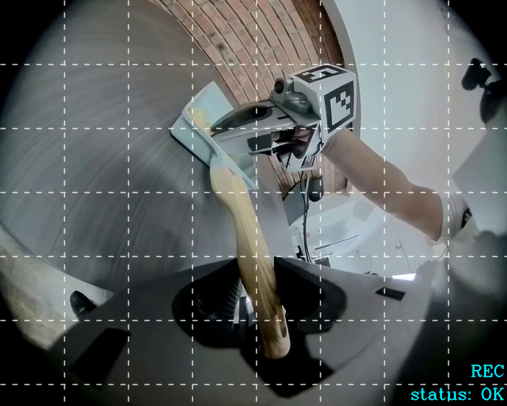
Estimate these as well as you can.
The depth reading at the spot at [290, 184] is 111.8 centimetres.
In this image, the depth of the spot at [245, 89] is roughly 50.5 centimetres.
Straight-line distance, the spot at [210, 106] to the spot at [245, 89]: 49.8 centimetres.
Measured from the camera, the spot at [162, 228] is 7.7 centimetres away.
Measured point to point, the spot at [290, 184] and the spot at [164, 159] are 111.6 centimetres apart.
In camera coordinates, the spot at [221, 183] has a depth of 11.1 centimetres.
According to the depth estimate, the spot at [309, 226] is 138.7 centimetres from the camera.
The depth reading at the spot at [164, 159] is 9.3 centimetres.
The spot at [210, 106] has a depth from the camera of 20.5 centimetres.
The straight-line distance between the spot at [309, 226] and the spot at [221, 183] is 149.1 centimetres.
